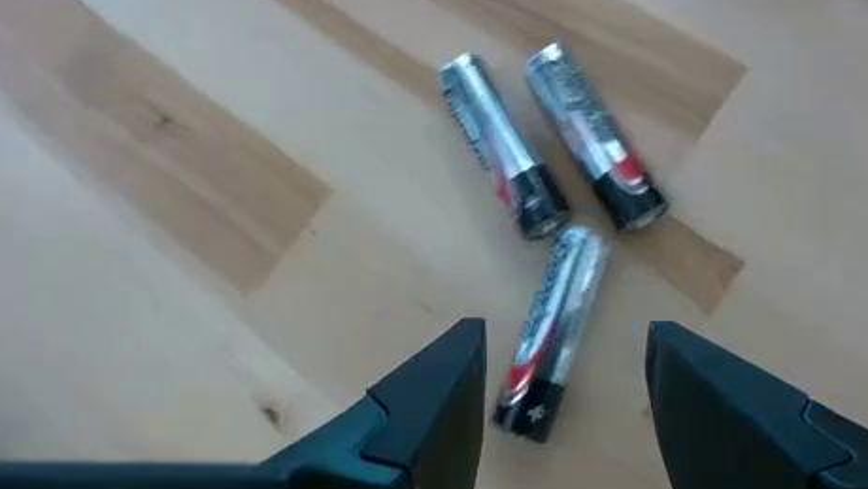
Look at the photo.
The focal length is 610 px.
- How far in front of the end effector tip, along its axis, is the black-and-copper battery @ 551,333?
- 2.6 cm.
